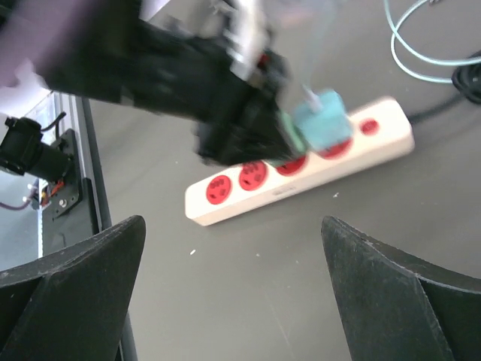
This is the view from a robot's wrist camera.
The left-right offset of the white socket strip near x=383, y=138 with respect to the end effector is 130 mm right.
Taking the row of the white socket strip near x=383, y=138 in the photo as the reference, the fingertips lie below it.
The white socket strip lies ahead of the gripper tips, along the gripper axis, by 114 mm.
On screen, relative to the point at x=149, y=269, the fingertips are higher.
